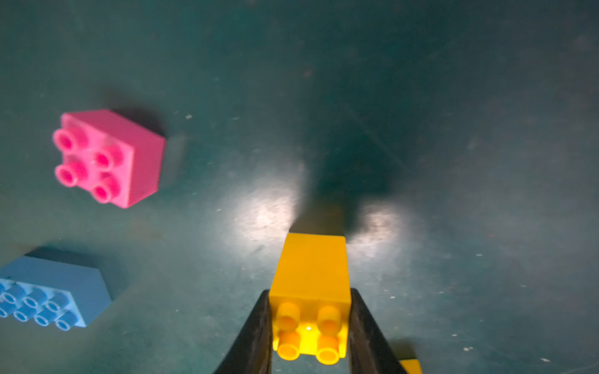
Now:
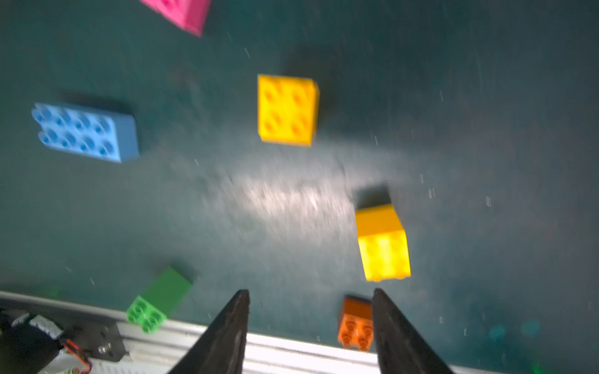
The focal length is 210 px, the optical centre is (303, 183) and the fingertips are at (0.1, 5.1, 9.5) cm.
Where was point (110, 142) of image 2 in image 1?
[72, 312]
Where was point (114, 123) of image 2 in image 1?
[72, 294]
